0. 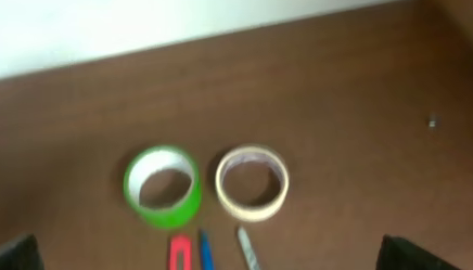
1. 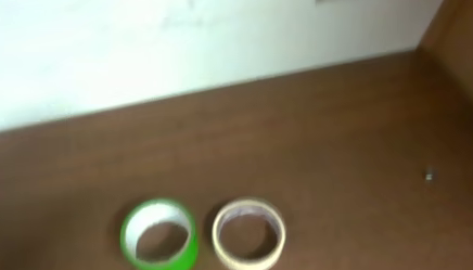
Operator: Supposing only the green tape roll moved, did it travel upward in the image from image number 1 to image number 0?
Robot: Yes.
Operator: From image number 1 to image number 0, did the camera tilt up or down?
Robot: Down.
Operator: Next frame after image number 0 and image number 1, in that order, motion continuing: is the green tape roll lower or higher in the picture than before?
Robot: Lower.
